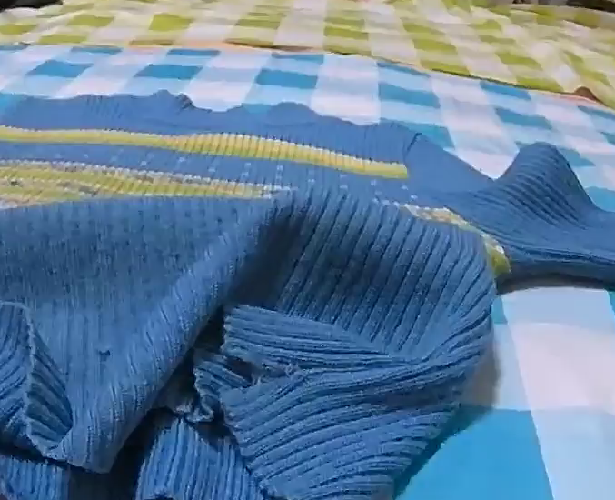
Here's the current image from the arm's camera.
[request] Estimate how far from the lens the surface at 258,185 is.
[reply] Approximately 361mm.
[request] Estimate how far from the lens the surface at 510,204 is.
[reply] Approximately 342mm.
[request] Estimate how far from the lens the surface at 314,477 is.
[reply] Approximately 182mm.
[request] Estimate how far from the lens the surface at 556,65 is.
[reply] Approximately 815mm.
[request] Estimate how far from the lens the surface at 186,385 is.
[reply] Approximately 203mm.
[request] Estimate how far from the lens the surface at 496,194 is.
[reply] Approximately 349mm.
